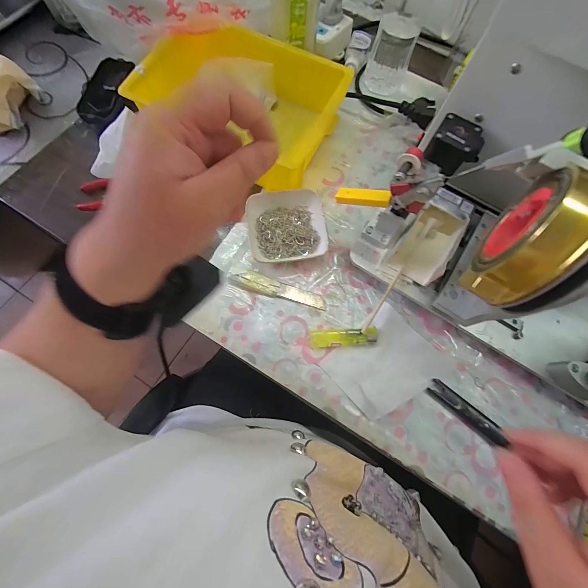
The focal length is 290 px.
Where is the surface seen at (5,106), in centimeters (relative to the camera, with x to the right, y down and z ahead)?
(-39.4, -25.6, 39.0)

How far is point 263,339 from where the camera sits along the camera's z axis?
0.34 metres

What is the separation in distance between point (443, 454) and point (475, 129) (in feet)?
1.14

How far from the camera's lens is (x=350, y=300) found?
35.5 centimetres

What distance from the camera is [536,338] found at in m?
0.33

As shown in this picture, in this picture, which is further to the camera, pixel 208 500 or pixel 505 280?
pixel 505 280

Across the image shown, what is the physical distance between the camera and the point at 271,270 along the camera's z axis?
35.7 cm

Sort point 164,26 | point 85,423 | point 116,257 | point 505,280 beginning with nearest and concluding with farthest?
point 116,257, point 85,423, point 505,280, point 164,26

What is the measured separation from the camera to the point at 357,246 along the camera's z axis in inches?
13.96

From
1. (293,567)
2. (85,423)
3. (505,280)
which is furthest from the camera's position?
(505,280)

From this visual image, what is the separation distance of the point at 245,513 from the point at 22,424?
5.16 inches

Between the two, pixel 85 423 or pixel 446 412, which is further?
pixel 446 412

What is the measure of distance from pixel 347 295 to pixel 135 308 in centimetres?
24.0

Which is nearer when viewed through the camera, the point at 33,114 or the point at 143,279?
the point at 143,279

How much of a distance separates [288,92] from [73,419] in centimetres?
45.7

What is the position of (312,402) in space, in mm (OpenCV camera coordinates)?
(21, 120, 317)

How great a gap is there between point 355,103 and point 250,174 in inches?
15.41

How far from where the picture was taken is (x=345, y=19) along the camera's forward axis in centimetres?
44.3

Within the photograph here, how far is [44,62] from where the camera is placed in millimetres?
454

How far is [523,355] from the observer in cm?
32.3

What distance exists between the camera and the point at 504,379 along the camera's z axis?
32.7 cm

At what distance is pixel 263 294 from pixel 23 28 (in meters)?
0.59

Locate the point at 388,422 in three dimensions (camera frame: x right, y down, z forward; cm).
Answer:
(10.4, 14.1, 31.4)
